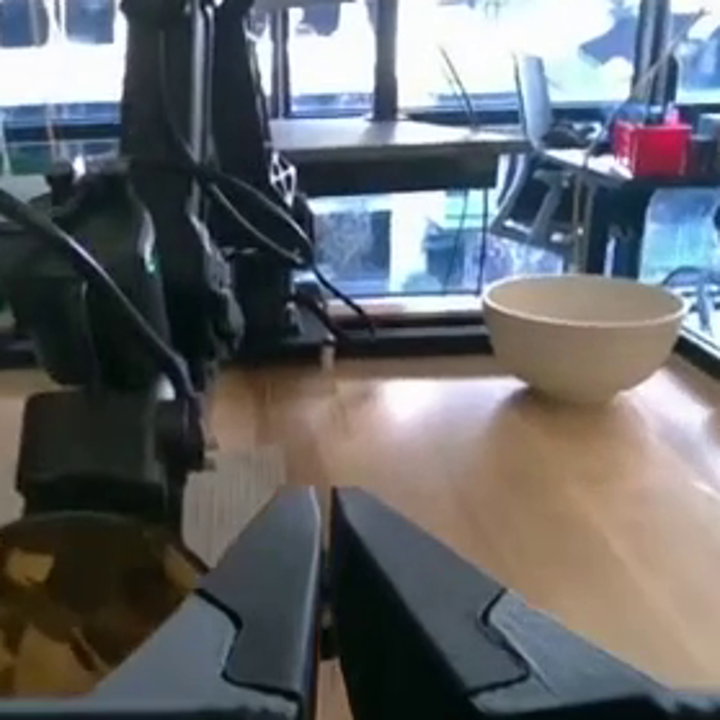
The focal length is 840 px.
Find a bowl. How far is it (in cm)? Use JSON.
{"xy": [584, 329], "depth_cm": 60.6}
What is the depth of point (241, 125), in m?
0.62
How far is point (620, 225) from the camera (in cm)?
284.5
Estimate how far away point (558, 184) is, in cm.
305.3
